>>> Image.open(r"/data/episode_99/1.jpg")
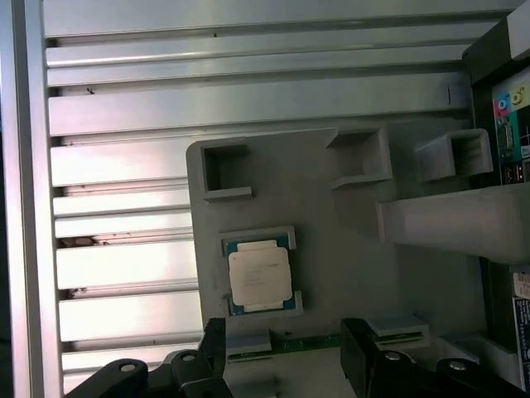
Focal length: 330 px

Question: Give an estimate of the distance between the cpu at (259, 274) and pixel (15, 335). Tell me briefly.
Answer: Approximately 7.6 inches.

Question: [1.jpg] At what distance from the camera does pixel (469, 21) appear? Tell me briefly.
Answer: 10.5 inches from the camera.

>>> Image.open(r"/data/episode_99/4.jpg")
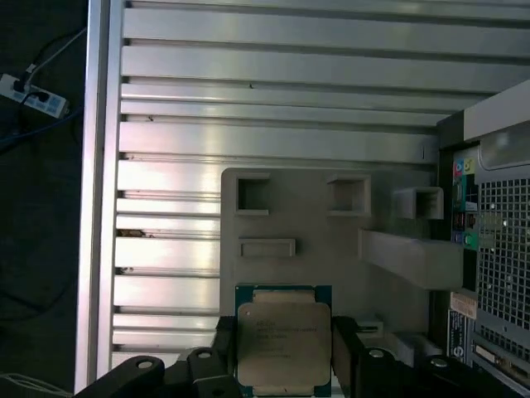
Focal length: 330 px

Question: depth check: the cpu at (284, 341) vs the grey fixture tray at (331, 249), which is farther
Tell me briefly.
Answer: The grey fixture tray, by depth.

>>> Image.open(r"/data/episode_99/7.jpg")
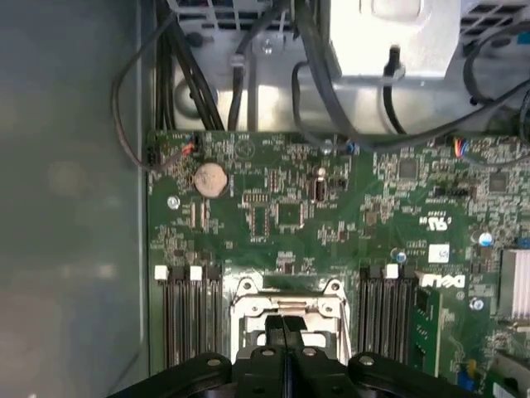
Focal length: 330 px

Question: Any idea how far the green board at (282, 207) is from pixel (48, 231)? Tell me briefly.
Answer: About 5.1 inches.

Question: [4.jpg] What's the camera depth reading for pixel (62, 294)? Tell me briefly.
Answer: Approximately 44.8 inches.

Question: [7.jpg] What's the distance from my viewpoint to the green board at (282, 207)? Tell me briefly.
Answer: Estimated at 8.2 inches.

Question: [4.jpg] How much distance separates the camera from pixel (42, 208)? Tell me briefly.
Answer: Estimated at 44.7 inches.

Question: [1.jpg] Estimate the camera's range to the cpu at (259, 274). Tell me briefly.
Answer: Approximately 9.2 inches.

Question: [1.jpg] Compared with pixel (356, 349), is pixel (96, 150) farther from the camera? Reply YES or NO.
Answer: YES

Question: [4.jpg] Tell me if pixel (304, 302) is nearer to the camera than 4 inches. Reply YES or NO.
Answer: NO

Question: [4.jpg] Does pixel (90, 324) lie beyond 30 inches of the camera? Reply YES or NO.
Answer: NO

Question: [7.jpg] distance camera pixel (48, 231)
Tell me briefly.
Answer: Roughly 4.5 inches.

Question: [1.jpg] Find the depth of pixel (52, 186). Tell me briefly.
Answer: Around 10.1 inches.

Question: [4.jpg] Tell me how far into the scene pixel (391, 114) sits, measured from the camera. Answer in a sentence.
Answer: It's about 13.7 inches away.

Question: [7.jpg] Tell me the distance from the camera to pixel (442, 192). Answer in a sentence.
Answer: Its depth is about 8.1 inches.

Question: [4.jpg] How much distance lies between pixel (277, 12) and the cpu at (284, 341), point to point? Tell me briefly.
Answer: Just about 13.0 inches.

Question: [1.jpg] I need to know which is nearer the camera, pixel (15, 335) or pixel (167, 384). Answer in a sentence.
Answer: Pretty sure it's pixel (167, 384).

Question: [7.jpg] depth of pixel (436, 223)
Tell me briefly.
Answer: 8.3 inches or so.

